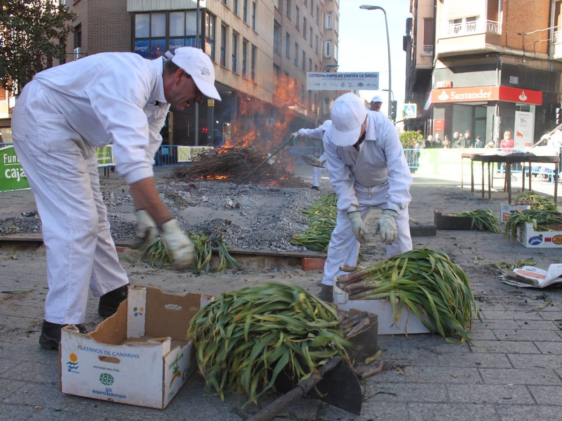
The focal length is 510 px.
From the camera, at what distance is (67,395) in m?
2.57

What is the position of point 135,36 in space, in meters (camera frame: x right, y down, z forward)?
(-7.30, -8.74, 25.65)

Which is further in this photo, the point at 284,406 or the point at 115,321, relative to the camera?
the point at 115,321

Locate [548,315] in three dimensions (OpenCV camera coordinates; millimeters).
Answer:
(1986, 784, 3725)

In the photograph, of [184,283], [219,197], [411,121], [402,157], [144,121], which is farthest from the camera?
[411,121]

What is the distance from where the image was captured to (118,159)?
98.0 inches

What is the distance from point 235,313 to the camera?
2.59 m

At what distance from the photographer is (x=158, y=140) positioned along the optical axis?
11.3ft

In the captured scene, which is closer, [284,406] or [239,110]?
[284,406]

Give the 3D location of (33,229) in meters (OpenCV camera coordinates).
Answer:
(-3.18, 0.25, 6.63)

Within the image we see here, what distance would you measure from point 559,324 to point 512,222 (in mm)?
3360

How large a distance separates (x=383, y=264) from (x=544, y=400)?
4.53ft

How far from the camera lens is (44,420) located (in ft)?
7.65

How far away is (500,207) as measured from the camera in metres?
9.77

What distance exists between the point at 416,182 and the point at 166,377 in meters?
17.0

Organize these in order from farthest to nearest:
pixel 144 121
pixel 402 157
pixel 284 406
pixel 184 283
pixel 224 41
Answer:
pixel 224 41
pixel 184 283
pixel 402 157
pixel 144 121
pixel 284 406

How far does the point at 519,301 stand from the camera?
4.11 metres

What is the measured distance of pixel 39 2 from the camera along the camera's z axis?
16694mm

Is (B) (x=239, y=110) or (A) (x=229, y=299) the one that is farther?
(B) (x=239, y=110)

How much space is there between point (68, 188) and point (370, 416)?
2.06m

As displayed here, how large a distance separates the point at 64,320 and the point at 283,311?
1293mm

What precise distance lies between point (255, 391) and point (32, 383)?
1.21 m

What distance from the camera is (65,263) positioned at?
291 cm
